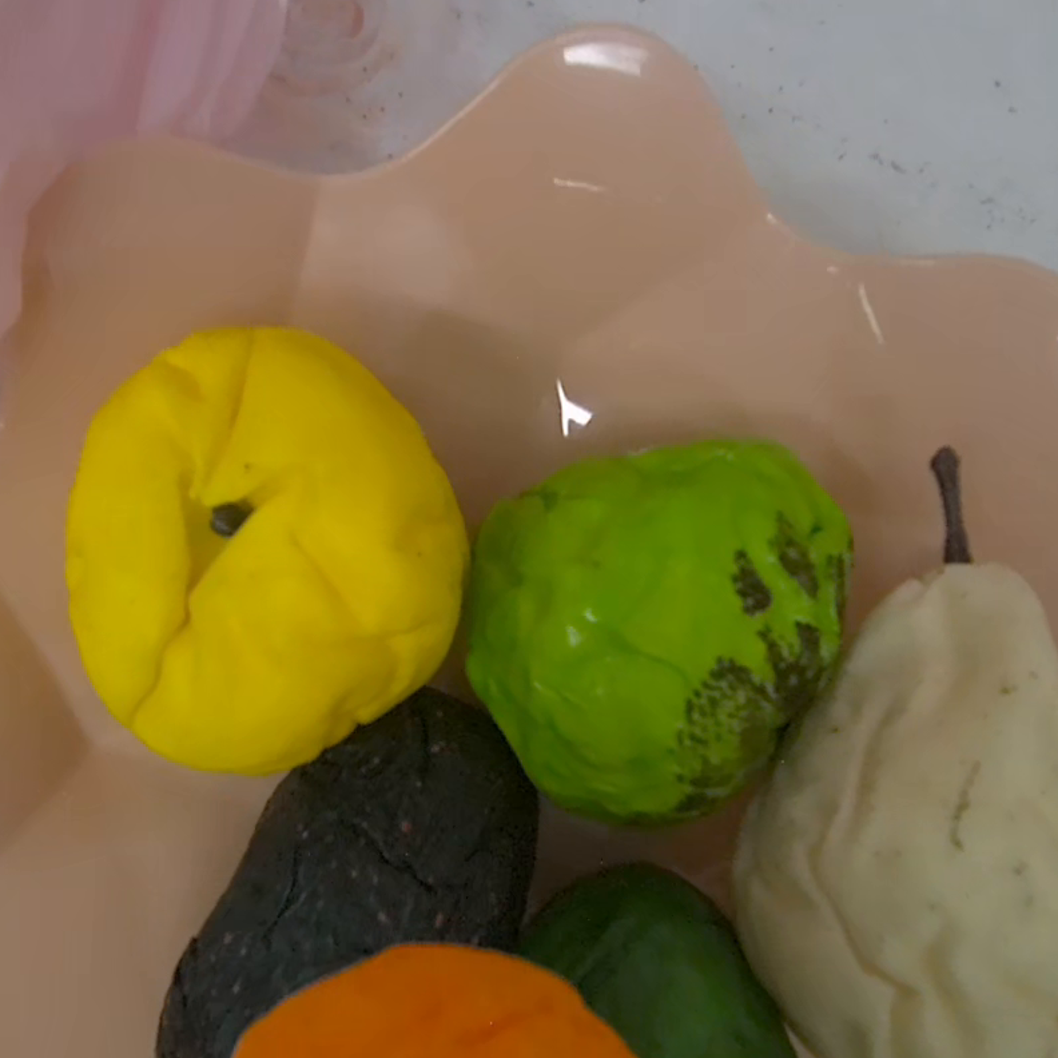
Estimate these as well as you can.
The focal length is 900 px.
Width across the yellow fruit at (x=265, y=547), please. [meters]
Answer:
0.060 m
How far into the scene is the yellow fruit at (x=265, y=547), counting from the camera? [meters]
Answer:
0.129 m
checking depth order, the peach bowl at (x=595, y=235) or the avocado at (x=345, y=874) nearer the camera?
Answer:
The avocado
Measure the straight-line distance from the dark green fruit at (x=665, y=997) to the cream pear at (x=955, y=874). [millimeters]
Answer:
49 mm
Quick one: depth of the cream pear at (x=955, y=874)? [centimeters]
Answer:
13.3 cm
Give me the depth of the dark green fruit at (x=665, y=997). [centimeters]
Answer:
15.1 cm
